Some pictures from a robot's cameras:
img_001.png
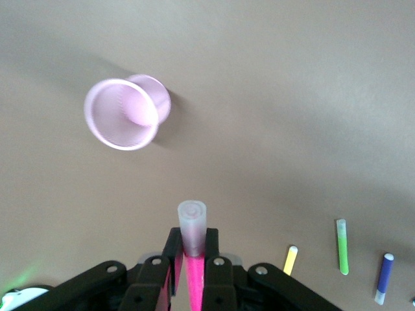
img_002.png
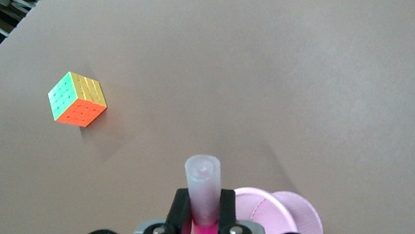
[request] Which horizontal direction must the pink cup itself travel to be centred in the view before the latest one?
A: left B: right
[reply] B
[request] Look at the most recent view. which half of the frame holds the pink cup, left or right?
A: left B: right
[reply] B
